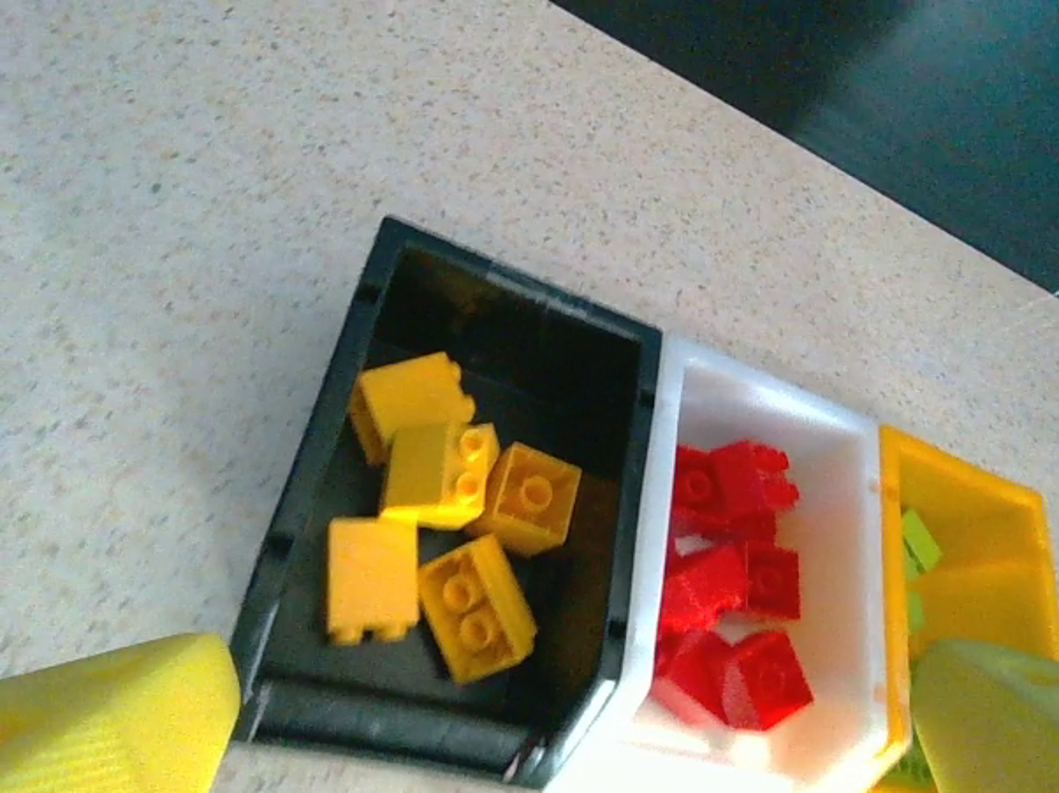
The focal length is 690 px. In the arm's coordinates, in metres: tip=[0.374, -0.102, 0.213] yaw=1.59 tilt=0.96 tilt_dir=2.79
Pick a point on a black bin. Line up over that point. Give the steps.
Black bin: pixel (530, 336)
Going straight down, the gripper lands at: (352, 688)
Gap right in the image ≈ 0.053 m
Gap up in the image ≈ 0.139 m
Image right, in the arm's axes = (cos(yaw), sin(yaw)) = (cos(1.59), sin(1.59)) = (-0.019, 1.000)
Image up, in the arm's axes = (-sin(yaw), cos(yaw)) = (-1.000, -0.019)
Move = gap right × image right + gap up × image up = 0.053 × (-0.019, 1.000) + 0.139 × (-1.000, -0.019) = (-0.140, 0.050) m
New position = tip + move = (0.374, -0.102) + (-0.140, 0.050) = (0.234, -0.052) m
Length of the move = √((-0.140)² + 0.050²) = 0.149 m
Already lined up (within 0.02 m)? 0.149 ≥ 0.02, so no
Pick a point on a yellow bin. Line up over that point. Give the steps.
Yellow bin: pixel (985, 510)
Going straight down, the gripper lands at: (352, 688)
Gap right in the image ≈ 0.317 m
Gap up in the image ≈ 0.094 m
Image right, in the arm's axes = (cos(yaw), sin(yaw)) = (cos(1.59), sin(1.59)) = (-0.019, 1.000)
Image up, in the arm's axes = (-sin(yaw), cos(yaw)) = (-1.000, -0.019)
Move = gap right × image right + gap up × image up = 0.317 × (-0.019, 1.000) + 0.094 × (-1.000, -0.019) = (-0.100, 0.315) m
New position = tip + move = (0.374, -0.102) + (-0.100, 0.315) = (0.274, 0.213) m
Length of the move = √((-0.100)² + 0.315²) = 0.330 m
Already lined up (within 0.02 m)? 0.330 ≥ 0.02, so no
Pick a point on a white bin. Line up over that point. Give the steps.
White bin: pixel (857, 600)
Going straight down, the gripper lands at: (352, 688)
Gap right in the image ≈ 0.199 m
Gap up in the image ≈ 0.038 m
Image right, in the arm's axes = (cos(yaw), sin(yaw)) = (cos(1.59), sin(1.59)) = (-0.019, 1.000)
Image up, in the arm's axes = (-sin(yaw), cos(yaw)) = (-1.000, -0.019)
Move = gap right × image right + gap up × image up = 0.199 × (-0.019, 1.000) + 0.038 × (-1.000, -0.019) = (-0.042, 0.198) m
New position = tip + move = (0.374, -0.102) + (-0.042, 0.198) = (0.332, 0.096) m
Length of the move = √((-0.042)² + 0.198²) = 0.202 m
Already lined up (within 0.02 m)? 0.202 ≥ 0.02, so no
